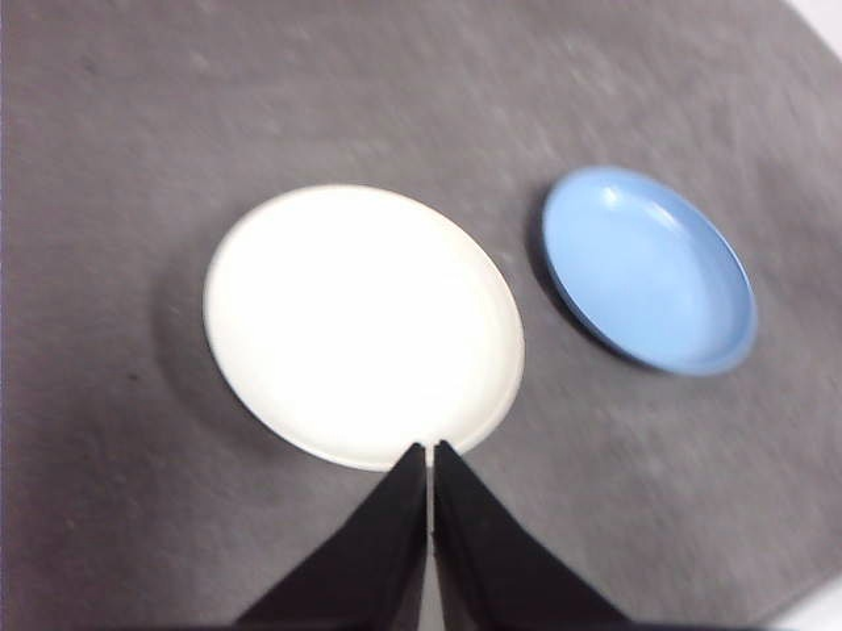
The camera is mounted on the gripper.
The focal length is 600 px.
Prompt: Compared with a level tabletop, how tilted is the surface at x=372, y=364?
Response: 1°.

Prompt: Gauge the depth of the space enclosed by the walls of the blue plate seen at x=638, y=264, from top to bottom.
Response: 0.02 m.

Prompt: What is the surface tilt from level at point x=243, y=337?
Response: 33°.

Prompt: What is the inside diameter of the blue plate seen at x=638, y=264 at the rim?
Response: 0.19 m.

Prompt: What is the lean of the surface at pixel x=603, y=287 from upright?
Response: 88°.

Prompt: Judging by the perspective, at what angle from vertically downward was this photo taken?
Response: 36°.

